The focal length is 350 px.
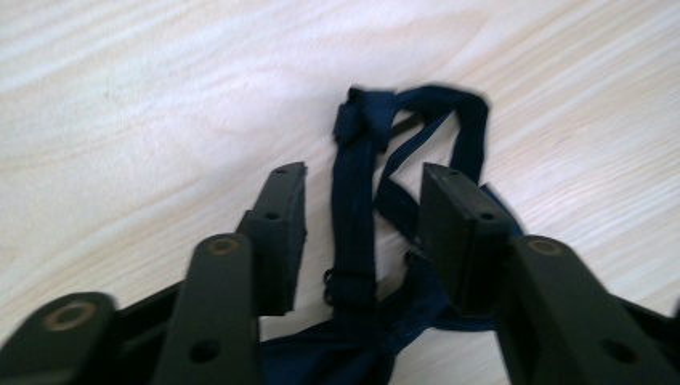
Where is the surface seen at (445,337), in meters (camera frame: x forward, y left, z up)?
(0.137, -0.041, -0.057)

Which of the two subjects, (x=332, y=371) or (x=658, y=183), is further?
(x=658, y=183)

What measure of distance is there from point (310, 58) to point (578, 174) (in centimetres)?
11.7

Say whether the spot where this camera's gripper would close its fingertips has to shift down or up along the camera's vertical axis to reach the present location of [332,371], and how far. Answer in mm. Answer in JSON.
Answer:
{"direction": "down", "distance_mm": 60}

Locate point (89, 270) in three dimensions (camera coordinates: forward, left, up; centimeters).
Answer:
(12.9, 9.4, -2.9)

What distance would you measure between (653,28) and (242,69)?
0.550 feet

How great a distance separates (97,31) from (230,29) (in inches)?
1.94

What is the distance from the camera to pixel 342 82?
0.135 meters

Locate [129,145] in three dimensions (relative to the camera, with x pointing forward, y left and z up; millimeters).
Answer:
(130, 79, 18)

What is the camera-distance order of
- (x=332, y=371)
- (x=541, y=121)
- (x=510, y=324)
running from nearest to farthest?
1. (x=510, y=324)
2. (x=332, y=371)
3. (x=541, y=121)

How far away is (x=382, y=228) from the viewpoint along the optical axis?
126mm

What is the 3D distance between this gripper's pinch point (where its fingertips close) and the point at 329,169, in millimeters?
26

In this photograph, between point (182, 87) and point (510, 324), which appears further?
point (182, 87)

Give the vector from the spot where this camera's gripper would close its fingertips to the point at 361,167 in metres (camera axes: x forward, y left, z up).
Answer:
(0.008, 0.003, 0.011)

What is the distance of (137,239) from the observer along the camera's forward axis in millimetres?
130

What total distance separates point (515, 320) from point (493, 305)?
0.011 meters

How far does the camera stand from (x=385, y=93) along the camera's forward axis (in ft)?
0.411

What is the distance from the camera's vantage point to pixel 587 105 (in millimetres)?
141

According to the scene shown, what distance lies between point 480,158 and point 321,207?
0.065 metres

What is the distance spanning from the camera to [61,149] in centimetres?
12.9

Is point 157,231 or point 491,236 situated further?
point 157,231

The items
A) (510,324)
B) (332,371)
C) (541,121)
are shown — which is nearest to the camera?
(510,324)

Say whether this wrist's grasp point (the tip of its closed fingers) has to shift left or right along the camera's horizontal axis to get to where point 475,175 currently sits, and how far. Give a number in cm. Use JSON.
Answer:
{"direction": "right", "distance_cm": 4.3}

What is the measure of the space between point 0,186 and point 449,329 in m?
0.176

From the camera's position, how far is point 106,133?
0.130 metres

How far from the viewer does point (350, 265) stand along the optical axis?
123mm

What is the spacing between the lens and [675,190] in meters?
0.143
